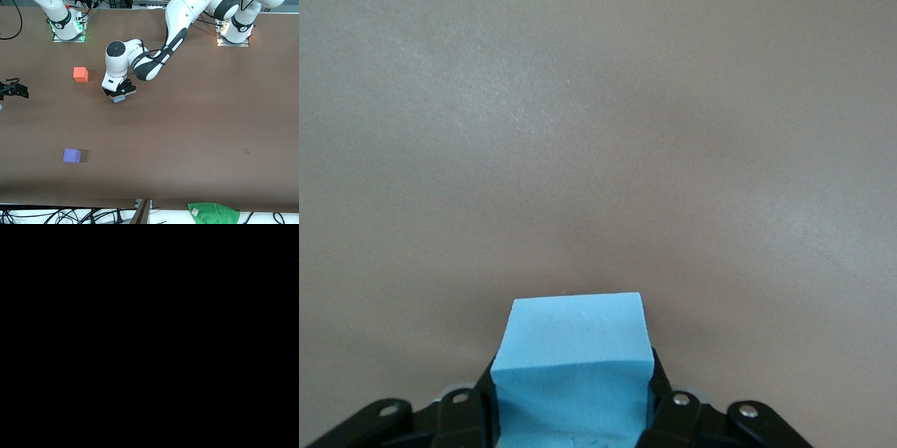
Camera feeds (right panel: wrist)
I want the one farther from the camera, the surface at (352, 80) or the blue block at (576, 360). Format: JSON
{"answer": "surface at (352, 80)"}
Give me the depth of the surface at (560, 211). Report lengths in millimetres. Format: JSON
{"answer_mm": 205}
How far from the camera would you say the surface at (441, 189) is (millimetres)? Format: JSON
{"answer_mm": 194}
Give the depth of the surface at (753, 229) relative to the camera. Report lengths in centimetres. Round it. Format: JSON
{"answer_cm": 22}
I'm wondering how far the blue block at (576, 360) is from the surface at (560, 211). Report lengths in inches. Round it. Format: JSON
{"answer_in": 4}
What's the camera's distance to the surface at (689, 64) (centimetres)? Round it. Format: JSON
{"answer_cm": 21}
